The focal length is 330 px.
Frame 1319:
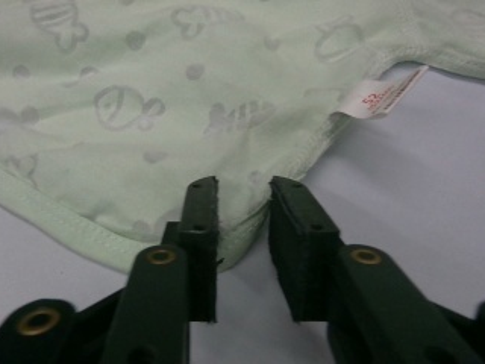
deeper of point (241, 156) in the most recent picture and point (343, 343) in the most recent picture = point (241, 156) in the most recent picture
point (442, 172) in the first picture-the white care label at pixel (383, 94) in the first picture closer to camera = the white care label at pixel (383, 94) in the first picture
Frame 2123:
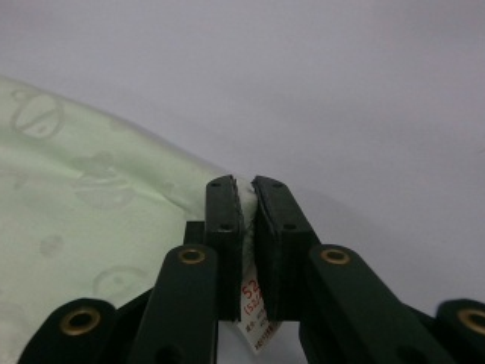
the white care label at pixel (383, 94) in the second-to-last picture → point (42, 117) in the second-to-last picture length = 120 millimetres
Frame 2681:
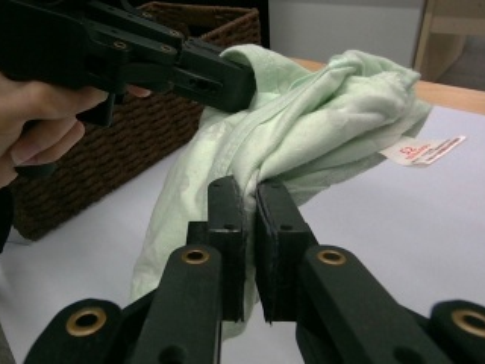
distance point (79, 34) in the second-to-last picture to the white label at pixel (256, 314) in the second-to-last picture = 179 millimetres
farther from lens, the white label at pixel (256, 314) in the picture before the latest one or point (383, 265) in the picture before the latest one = point (383, 265) in the picture before the latest one
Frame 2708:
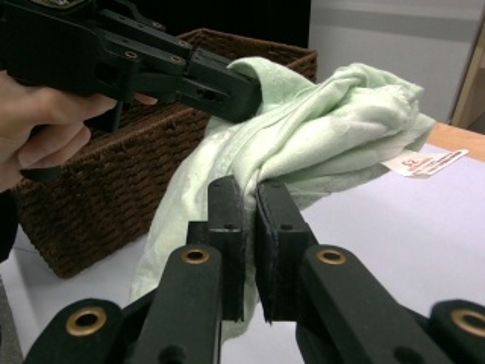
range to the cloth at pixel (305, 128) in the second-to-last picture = 99 millimetres
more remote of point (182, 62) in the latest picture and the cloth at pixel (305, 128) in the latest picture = point (182, 62) in the latest picture
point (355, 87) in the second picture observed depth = 159 millimetres
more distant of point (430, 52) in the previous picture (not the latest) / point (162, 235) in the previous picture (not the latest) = point (430, 52) in the previous picture (not the latest)
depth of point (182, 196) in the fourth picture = 118 millimetres
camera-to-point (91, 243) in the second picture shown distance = 90 millimetres
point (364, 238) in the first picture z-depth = 110 millimetres
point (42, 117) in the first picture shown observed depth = 121 millimetres
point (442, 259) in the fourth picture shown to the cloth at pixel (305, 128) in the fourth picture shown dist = 276 millimetres
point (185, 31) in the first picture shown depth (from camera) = 137 millimetres
